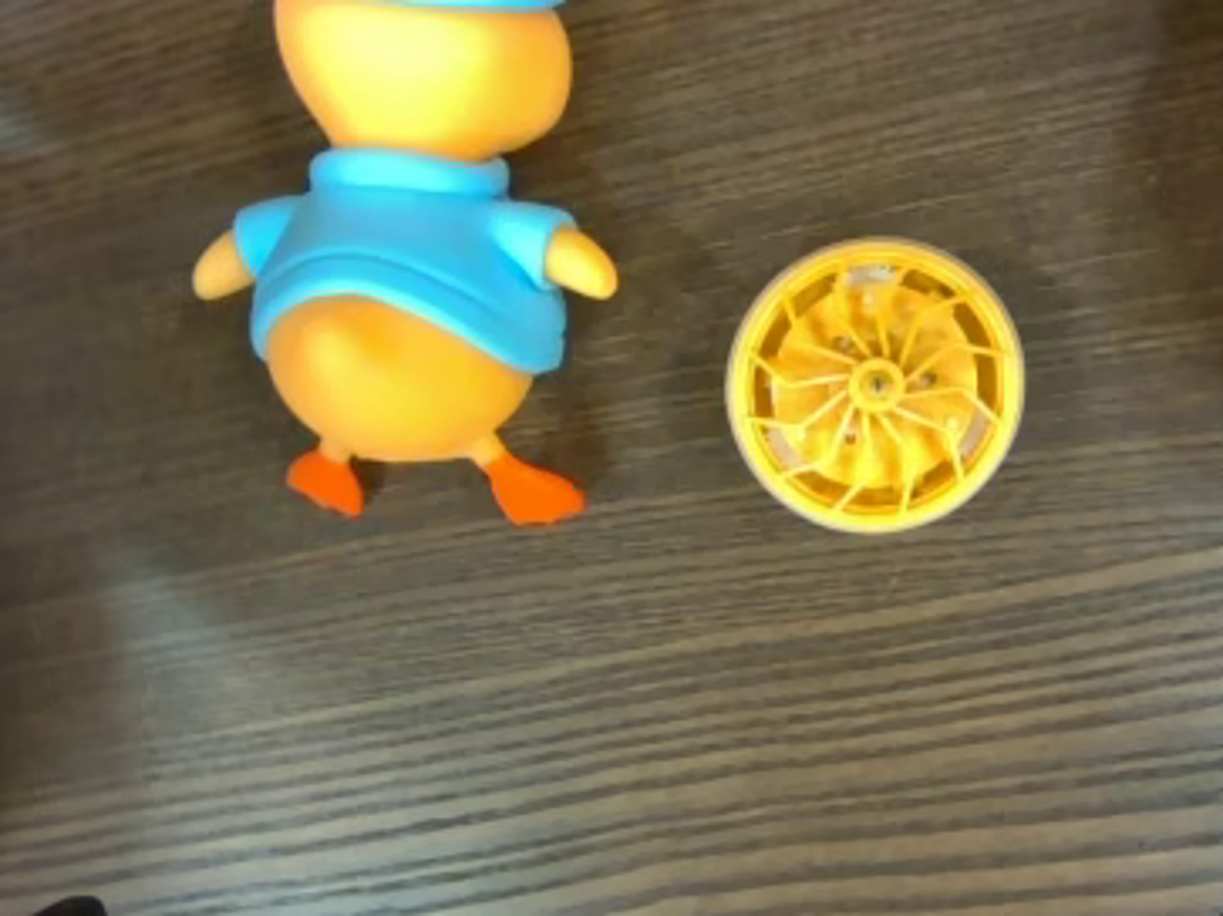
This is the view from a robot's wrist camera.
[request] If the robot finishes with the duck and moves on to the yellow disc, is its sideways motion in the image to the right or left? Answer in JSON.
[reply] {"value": "right"}
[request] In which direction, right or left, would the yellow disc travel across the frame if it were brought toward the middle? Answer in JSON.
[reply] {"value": "left"}
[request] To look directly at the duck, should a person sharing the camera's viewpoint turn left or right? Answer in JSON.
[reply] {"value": "left"}
